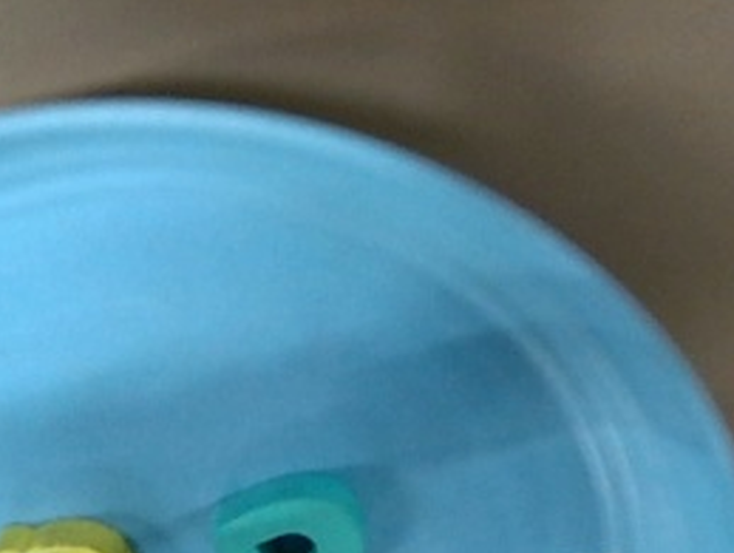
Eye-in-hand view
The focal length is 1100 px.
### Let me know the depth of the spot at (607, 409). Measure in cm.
18.1

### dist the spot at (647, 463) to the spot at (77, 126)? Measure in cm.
10.6

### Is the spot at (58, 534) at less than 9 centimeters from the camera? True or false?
false

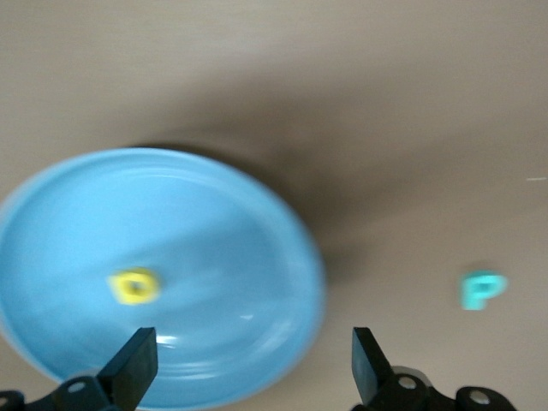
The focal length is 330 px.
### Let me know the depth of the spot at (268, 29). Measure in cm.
17.2

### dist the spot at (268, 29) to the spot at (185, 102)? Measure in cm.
5.9

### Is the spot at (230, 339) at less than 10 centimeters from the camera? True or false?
false

